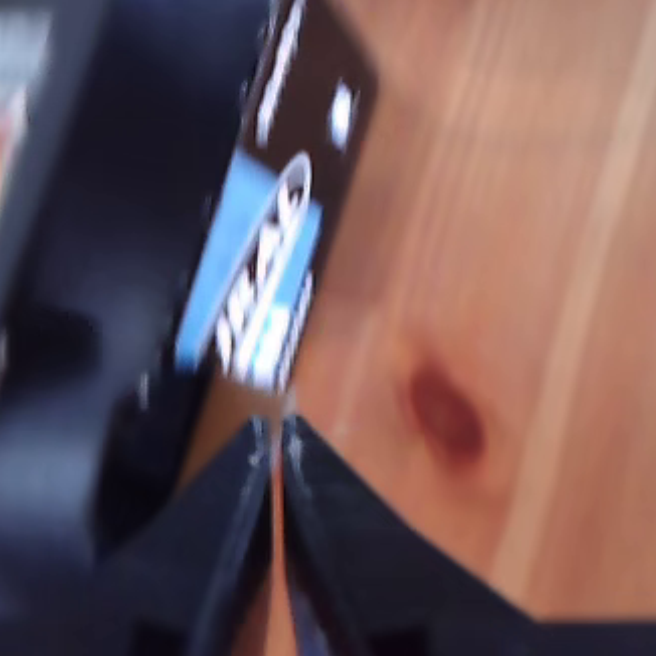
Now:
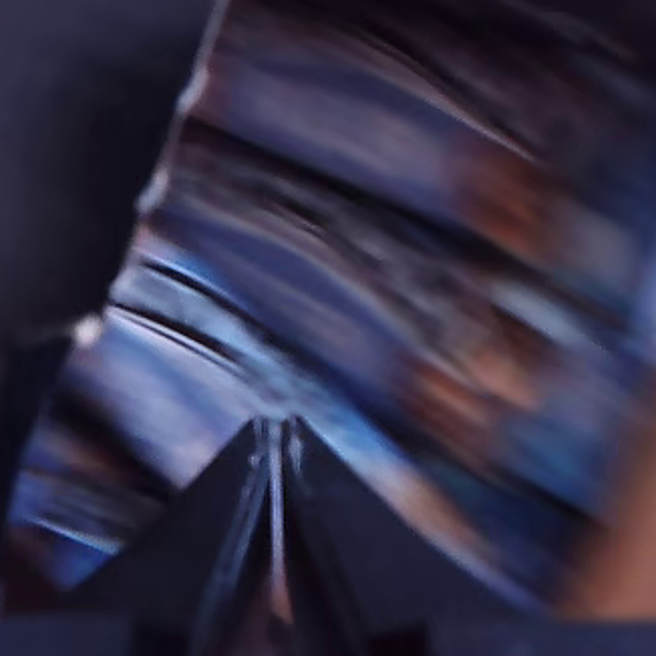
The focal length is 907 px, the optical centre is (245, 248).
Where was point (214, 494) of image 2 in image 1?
on the gripper
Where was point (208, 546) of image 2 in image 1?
on the gripper
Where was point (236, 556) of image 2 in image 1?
on the gripper
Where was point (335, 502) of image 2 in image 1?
on the gripper
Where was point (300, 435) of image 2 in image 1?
on the gripper
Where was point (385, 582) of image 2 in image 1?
on the gripper
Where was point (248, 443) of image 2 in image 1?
on the gripper
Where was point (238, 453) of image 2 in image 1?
on the gripper
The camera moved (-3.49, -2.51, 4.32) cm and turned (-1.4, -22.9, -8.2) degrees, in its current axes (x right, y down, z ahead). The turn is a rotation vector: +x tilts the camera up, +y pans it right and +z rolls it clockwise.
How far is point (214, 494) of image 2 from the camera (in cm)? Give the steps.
In image 1: it moves with the camera, so can't triangulate
Estimated depth ~ 10.5 cm
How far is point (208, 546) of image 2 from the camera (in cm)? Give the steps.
In image 1: it moves with the camera, so can't triangulate
Estimated depth ~ 9.3 cm
